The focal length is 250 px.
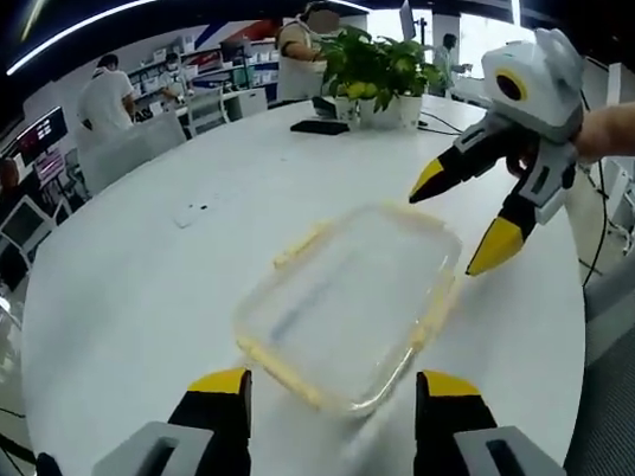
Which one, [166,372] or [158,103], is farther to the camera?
[158,103]

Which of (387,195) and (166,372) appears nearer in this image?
(166,372)

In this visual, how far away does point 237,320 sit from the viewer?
0.225 meters

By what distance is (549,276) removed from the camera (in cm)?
22.3

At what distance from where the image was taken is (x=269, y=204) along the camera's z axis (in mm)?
384

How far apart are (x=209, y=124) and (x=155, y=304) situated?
10.044 ft

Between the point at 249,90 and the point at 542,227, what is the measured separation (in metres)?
3.498

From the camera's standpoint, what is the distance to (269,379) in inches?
7.06

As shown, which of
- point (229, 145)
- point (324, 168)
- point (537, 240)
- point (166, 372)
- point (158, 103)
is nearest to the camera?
point (166, 372)

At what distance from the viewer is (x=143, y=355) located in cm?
19.4

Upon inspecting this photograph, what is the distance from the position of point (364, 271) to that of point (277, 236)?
0.408ft

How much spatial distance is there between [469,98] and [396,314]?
3290 mm

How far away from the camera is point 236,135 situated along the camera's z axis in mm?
765

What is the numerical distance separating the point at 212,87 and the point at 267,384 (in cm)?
545.7

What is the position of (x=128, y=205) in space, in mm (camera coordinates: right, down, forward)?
(-458, -88, 477)

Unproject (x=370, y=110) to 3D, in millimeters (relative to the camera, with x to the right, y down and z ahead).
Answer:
(146, -374, 654)

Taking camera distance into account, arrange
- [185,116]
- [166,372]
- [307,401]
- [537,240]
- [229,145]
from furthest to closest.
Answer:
[185,116]
[229,145]
[537,240]
[166,372]
[307,401]

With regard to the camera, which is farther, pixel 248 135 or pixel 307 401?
pixel 248 135

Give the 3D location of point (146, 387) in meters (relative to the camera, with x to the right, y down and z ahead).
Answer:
(-0.170, 0.138, 0.167)

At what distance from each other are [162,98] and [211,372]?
5.360m

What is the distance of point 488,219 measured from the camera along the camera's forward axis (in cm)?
31.9

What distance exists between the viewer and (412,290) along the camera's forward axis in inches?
9.00

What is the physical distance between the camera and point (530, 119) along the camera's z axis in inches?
4.78
